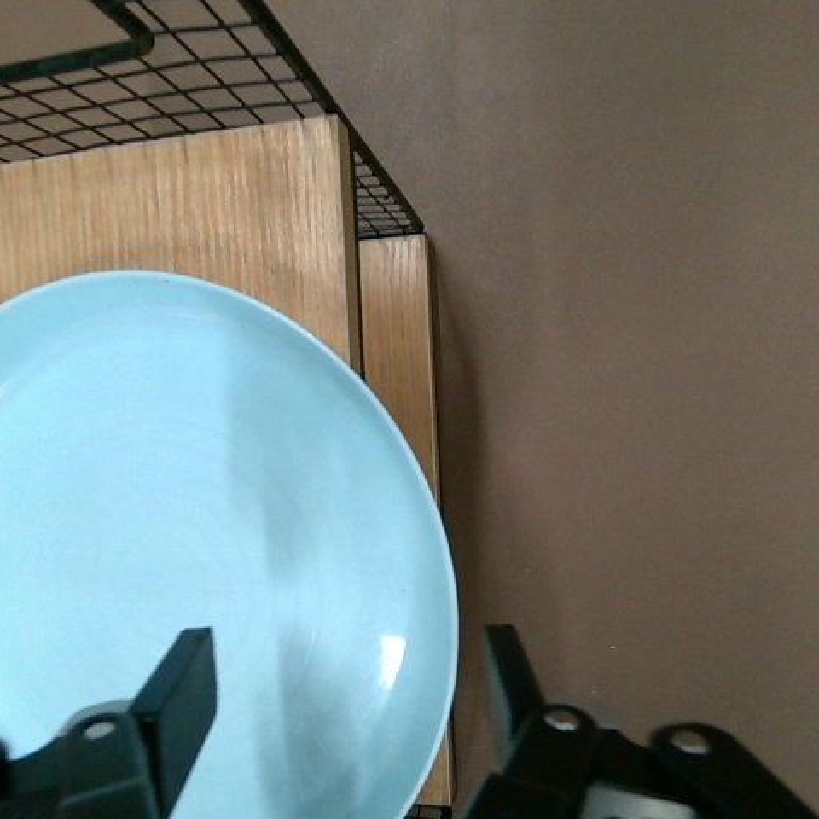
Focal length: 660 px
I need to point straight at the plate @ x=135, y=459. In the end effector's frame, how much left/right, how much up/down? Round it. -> left by 6 centimeters, up by 4 centimeters
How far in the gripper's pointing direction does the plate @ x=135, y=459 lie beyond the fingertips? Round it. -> 4 centimeters
